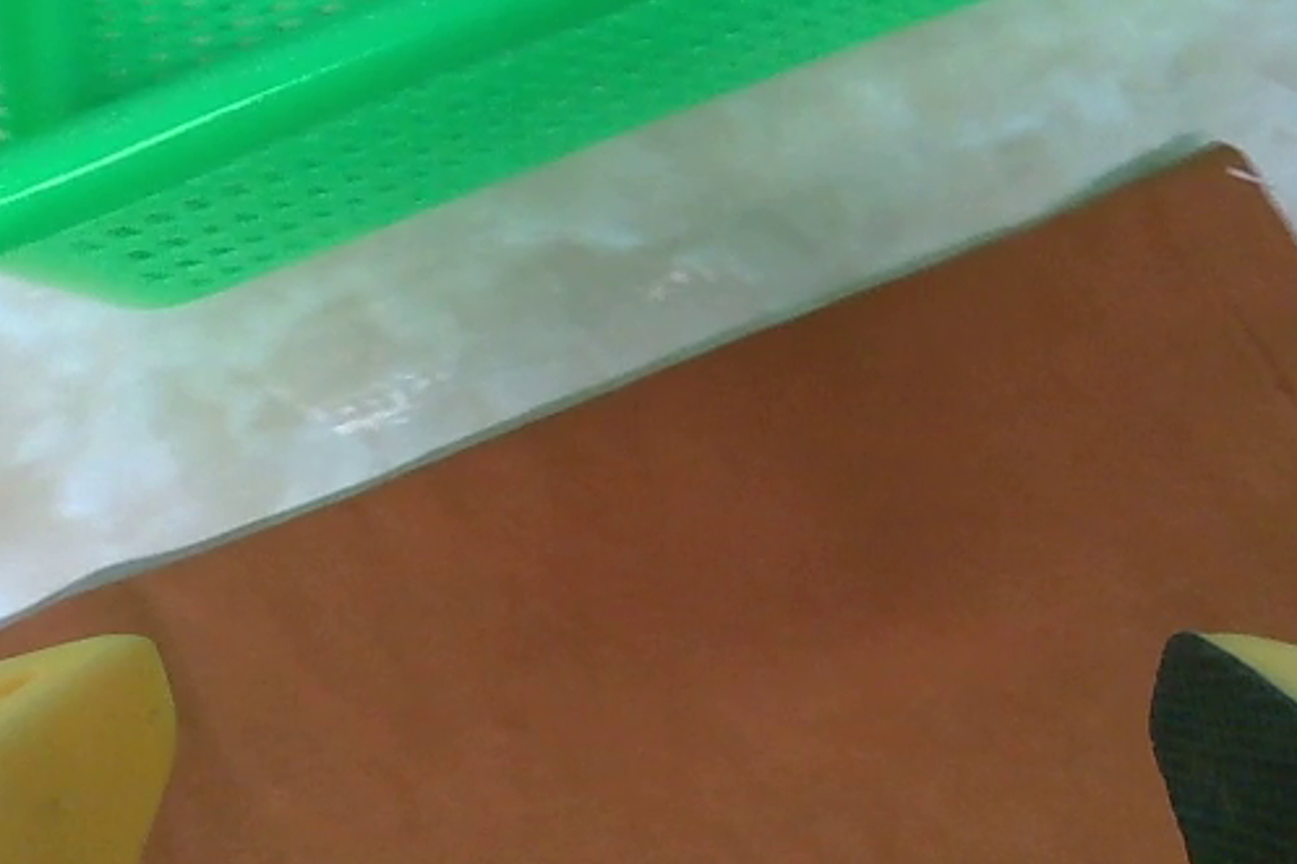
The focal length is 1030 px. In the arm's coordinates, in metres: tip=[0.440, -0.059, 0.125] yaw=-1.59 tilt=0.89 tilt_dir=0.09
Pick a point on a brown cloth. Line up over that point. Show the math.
Brown cloth: at (789, 625)
Where the gripper would land: (748, 731)
Offset right in the image ≈ 0.010 m
Offset up in the image ≈ 0.019 m
Image right, in the arm's axes = (cos(yaw), sin(yaw)) = (cos(-1.59), sin(-1.59)) = (-0.019, -1.000)
Image up, in the arm's axes = (-sin(yaw), cos(yaw)) = (1.000, -0.019)
Move = offset right × image right + offset up × image up = 0.010 × (-0.019, -1.000) + 0.019 × (1.000, -0.019) = (0.019, -0.010) m
Goal = tip + move = (0.440, -0.059) + (0.019, -0.010) = (0.459, -0.069) m
Distance to move = √(0.019² + (-0.010)²) = 0.021 m
Lined up before the move (within 0.02 m)? 0.021 ≥ 0.02, so no
